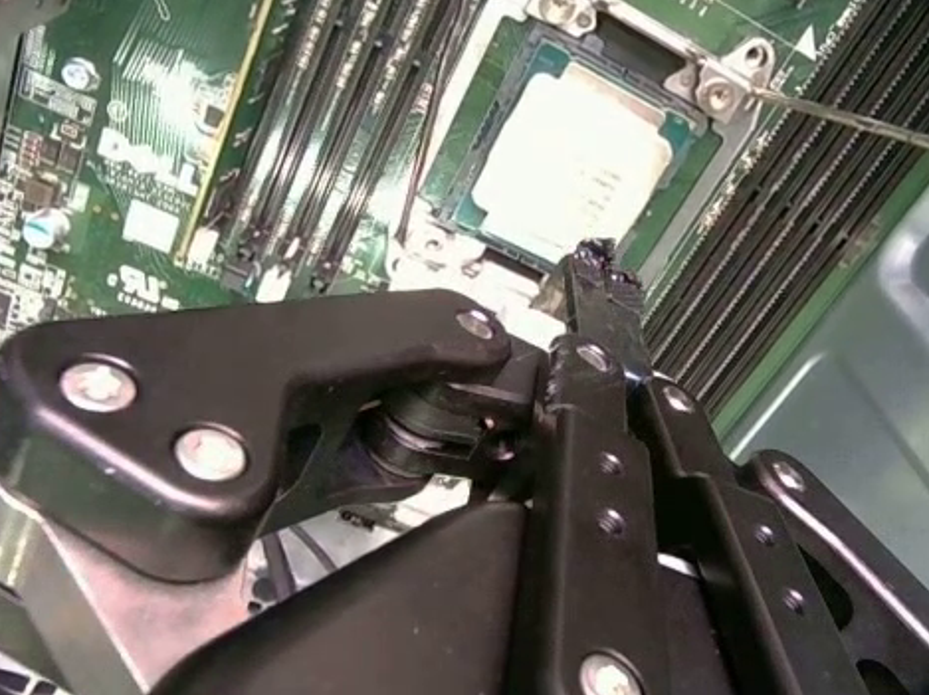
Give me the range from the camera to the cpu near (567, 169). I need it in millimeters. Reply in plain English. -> From the viewpoint of this photo, the cpu near (567, 169) is 202mm away.
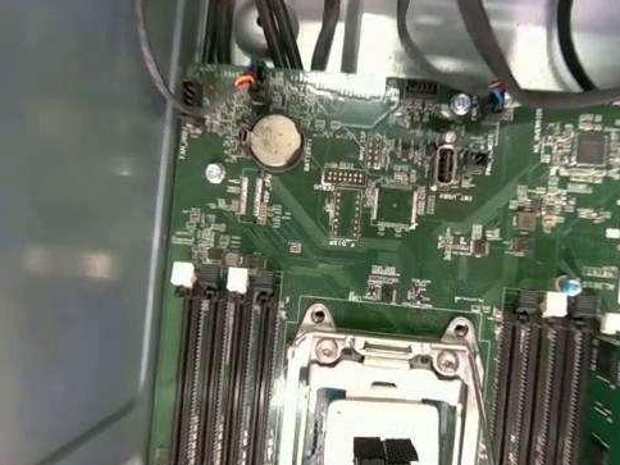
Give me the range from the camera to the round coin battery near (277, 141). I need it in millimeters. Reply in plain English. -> From the viewpoint of this photo, the round coin battery near (277, 141) is 195mm away.
